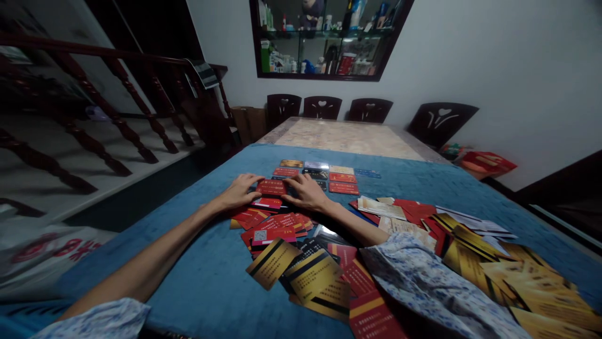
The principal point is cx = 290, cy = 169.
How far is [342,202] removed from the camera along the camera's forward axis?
400mm

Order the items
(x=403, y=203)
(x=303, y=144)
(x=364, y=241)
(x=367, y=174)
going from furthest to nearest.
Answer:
1. (x=303, y=144)
2. (x=367, y=174)
3. (x=403, y=203)
4. (x=364, y=241)

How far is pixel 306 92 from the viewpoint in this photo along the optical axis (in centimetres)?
160.6

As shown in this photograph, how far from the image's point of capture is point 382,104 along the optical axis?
1.556 metres

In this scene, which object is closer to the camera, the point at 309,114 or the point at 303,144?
the point at 303,144

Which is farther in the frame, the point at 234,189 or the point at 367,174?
the point at 367,174

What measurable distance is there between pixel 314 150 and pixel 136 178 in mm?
1326

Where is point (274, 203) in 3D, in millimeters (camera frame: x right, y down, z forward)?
(-41, 117, 382)

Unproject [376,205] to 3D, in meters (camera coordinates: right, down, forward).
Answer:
(0.227, 0.123, 0.389)

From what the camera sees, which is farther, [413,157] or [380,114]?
[380,114]

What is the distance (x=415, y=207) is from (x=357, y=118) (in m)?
1.605

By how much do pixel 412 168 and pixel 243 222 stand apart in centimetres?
66.8

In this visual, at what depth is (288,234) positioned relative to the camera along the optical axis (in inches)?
11.87

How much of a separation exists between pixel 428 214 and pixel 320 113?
64.79 inches

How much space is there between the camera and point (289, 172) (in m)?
0.518

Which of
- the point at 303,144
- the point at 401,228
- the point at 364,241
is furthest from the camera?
the point at 303,144

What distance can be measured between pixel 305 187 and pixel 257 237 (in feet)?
0.565

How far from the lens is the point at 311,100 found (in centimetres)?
161.9

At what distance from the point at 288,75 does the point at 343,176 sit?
72.85 inches

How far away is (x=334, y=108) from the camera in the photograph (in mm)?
1643

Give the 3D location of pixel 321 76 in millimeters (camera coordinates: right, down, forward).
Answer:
(343, -1348, 1605)

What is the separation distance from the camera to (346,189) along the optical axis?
44.8 centimetres

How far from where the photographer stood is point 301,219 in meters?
0.337
